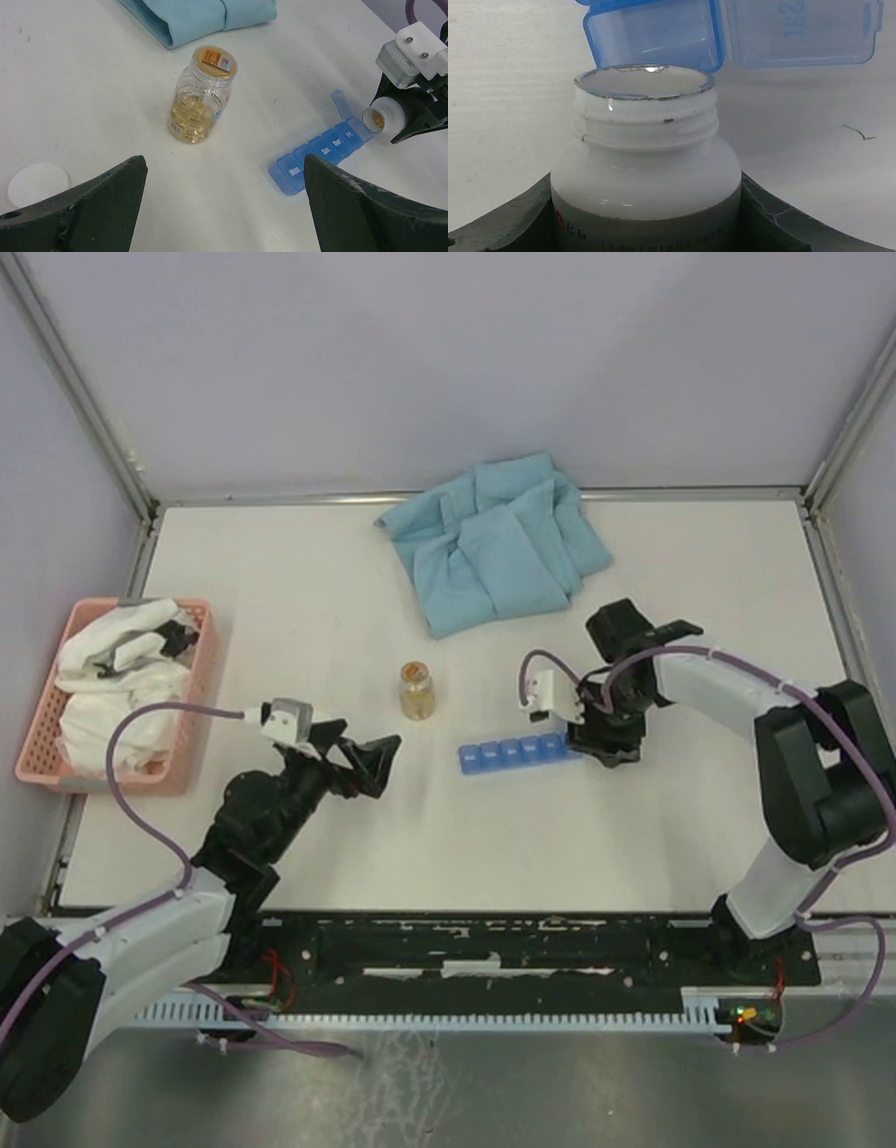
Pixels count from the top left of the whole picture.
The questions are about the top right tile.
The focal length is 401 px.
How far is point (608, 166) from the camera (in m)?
0.090
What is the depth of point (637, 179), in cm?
8.8
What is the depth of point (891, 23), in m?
0.139
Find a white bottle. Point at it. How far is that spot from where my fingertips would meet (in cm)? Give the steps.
Where the fingertips would meet: at (648, 167), depth ≈ 14.9 cm
White bottle: at (645, 213), depth ≈ 8.5 cm
Ahead = object depth − fingertip depth = 8.5 − 14.9 = -6.4 cm
Right of the fingertips ≈ 0.0 cm
Down from the fingertips ≈ 0.3 cm
Total distance = √(ahead² + right² + down²) = √((-6.4)² + 0.0² + 0.3²) = 6.4 cm
